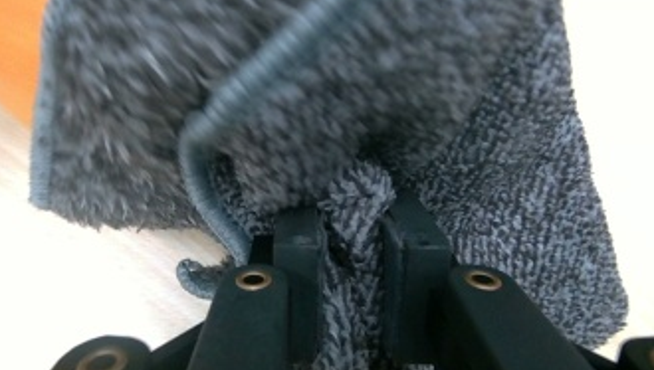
the spot at pixel [111, 194] observed depth	0.089 meters
depth to the spot at pixel [502, 169]	0.101 meters
the spot at pixel [526, 181] camera distance	0.105 meters
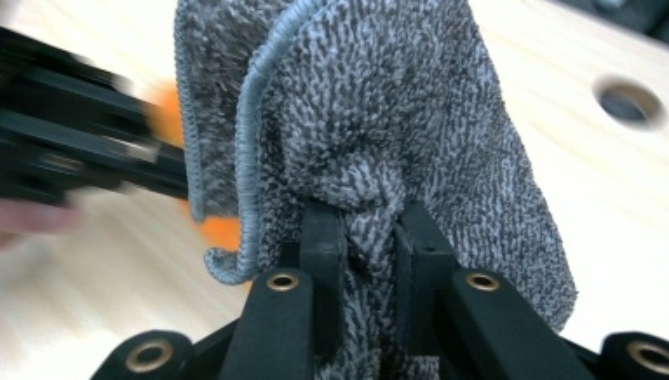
the spot at pixel [7, 9] observed depth	0.364 meters
depth to the spot at pixel [232, 291]	0.229 meters
the spot at pixel [317, 96] camera distance	0.079 meters
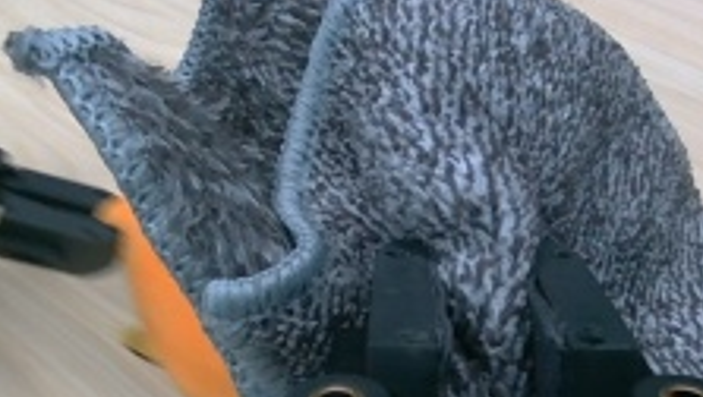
the cloth at [487, 137] observed depth	0.100 meters
depth to the spot at pixel [603, 115]	0.126 meters
the spot at pixel [360, 360] camera distance	0.084 meters
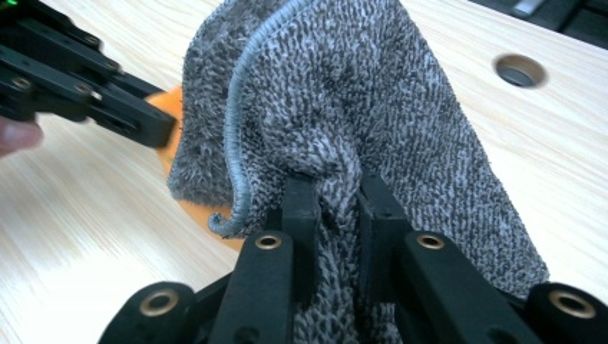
the spot at pixel [549, 118] observed depth	0.282 meters
depth to the grey cloth at [344, 108]	0.093 meters
the spot at pixel [48, 222] camera distance	0.239 meters
